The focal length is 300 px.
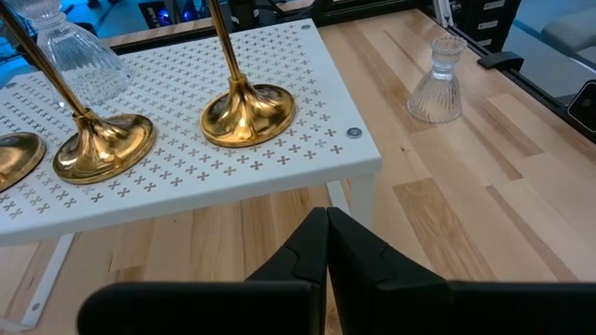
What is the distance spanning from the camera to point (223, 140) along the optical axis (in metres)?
0.200

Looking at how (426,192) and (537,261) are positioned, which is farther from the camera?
(426,192)

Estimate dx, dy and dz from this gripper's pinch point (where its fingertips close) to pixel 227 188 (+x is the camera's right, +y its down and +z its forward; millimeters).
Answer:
(-53, -8, 70)

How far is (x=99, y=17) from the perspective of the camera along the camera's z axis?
10.472 ft

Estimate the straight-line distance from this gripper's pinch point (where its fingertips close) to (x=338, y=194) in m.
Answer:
0.246

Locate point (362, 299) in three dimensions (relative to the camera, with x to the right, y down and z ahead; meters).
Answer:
(0.013, 0.028, 0.064)

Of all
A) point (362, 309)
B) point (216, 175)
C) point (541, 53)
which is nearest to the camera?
point (362, 309)

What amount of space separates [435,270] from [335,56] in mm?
465

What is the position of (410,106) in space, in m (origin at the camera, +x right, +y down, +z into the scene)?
(0.166, -0.097, 0.455)

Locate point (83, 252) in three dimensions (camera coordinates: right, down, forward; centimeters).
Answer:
(-24.7, 9.4, 33.9)

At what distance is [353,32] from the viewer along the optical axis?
2.232 ft

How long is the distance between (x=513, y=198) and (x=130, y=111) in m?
0.384

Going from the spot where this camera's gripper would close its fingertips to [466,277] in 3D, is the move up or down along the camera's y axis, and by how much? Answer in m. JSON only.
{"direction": "down", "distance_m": 0.076}

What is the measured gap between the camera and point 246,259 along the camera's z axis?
308 mm

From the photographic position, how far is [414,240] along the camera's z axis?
29.8 centimetres

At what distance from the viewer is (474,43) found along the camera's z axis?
570 mm

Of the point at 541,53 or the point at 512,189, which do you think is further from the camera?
the point at 541,53

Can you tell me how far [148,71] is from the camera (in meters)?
0.302

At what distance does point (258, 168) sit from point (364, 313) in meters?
0.133

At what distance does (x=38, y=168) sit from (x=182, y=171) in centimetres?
11.1

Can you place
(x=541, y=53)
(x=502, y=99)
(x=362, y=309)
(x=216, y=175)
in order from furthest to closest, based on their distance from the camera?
(x=541, y=53) > (x=502, y=99) > (x=216, y=175) > (x=362, y=309)

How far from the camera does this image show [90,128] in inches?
7.75

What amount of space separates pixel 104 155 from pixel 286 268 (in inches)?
7.30

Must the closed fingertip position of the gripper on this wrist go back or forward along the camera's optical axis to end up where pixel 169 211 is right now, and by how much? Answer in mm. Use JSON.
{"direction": "forward", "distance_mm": 74}

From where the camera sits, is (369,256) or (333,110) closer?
(369,256)

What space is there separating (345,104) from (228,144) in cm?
8.9

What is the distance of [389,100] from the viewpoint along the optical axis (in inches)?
18.66
